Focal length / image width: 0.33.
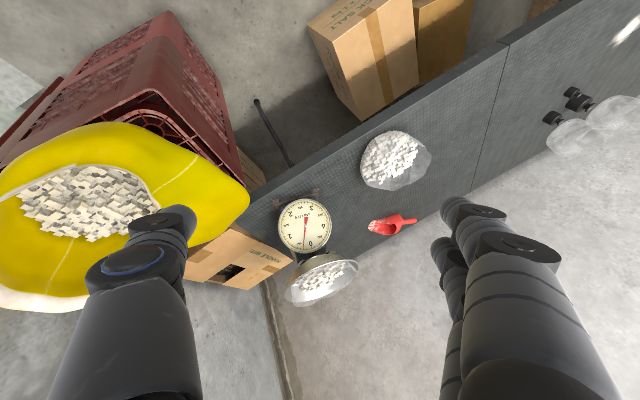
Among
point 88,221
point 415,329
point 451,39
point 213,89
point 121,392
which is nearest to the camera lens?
point 121,392

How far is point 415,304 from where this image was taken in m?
1.021

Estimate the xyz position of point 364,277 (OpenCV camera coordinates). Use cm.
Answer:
(22.8, 39.7, 116.4)

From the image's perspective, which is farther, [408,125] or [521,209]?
[521,209]

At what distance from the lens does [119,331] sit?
5.5 cm

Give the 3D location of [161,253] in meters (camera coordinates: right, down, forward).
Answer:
(-0.061, 0.021, 0.088)

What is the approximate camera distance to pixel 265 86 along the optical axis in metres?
1.149

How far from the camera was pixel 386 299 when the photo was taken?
1.075 metres

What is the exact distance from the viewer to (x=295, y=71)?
1.150 metres

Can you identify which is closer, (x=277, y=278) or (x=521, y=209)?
(x=521, y=209)

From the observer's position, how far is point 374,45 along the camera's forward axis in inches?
35.59

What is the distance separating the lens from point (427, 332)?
95.5cm

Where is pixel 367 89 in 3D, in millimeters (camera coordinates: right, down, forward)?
(216, -502, 1032)

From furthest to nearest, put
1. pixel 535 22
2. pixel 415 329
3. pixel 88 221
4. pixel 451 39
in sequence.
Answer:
pixel 451 39, pixel 415 329, pixel 535 22, pixel 88 221

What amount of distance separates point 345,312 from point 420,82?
1215mm

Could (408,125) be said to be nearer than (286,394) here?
Yes

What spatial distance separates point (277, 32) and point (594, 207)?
155.2 centimetres

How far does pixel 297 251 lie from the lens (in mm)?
656

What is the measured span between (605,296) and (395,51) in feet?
3.968

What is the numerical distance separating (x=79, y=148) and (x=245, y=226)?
1.473 ft

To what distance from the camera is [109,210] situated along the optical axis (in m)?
0.454

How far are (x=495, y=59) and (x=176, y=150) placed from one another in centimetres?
81.3

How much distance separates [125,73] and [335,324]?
3.891 ft
